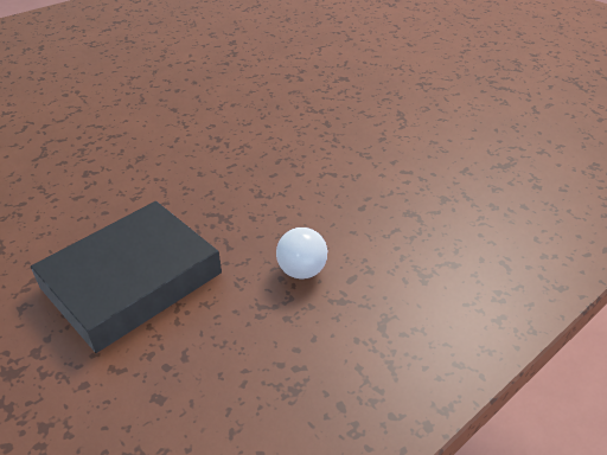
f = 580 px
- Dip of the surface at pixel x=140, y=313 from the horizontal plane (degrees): 90
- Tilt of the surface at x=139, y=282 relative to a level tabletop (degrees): 0
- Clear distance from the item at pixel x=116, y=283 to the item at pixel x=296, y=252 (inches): 1.7
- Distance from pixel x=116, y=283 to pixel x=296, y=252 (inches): 5.2
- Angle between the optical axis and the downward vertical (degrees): 48
